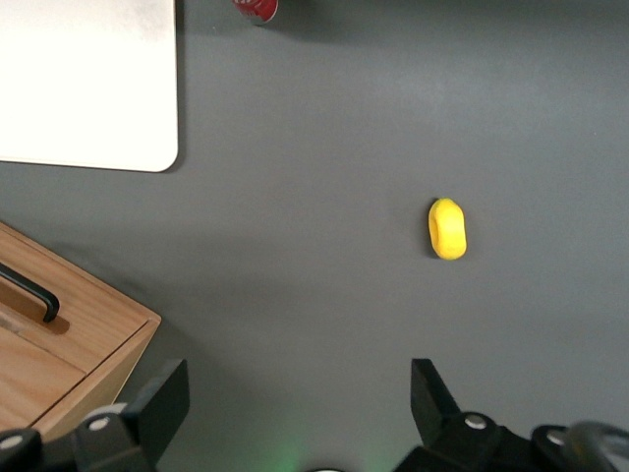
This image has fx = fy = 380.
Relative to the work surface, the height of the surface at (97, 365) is 147 mm.
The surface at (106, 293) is 21 mm above the work surface.
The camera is 533 mm above the work surface.
